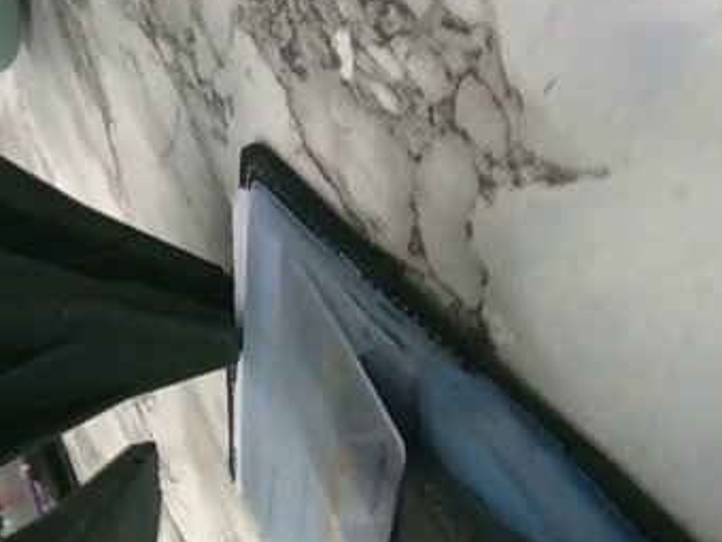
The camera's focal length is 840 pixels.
What's the depth to pixel (508, 285)? Reply in plain English.
Answer:
Relative to the camera, pixel (508, 285) sits at a depth of 12.2 cm.
Which has the larger distance to the camera, pixel (18, 196) or pixel (102, 166)? Reply in plain English.
Answer:
When pixel (18, 196) and pixel (102, 166) are compared by camera distance, the farther is pixel (102, 166).
Pick the nearer of pixel (519, 381) and pixel (181, 111). Reply in plain English.
Answer:
Weighing pixel (519, 381) against pixel (181, 111) for camera distance, the nearer is pixel (519, 381).
Pixel (18, 196) to pixel (538, 394), how far? Reply in plain English.
Answer:
The distance of pixel (18, 196) from pixel (538, 394) is about 11.4 cm.
Based on this photo, what's the distance between pixel (519, 381) and pixel (359, 41)? Reply in plain English.
Answer:
As the crow flies, pixel (519, 381) to pixel (359, 41) is 6.1 cm.
What's the range from the camera to pixel (538, 394)? Reply in plain English.
Answer:
Pixel (538, 394) is at a depth of 12.1 cm.
Give me the range from the camera to pixel (359, 41). Reply in plain English.
Answer:
The distance from the camera to pixel (359, 41) is 14.1 cm.
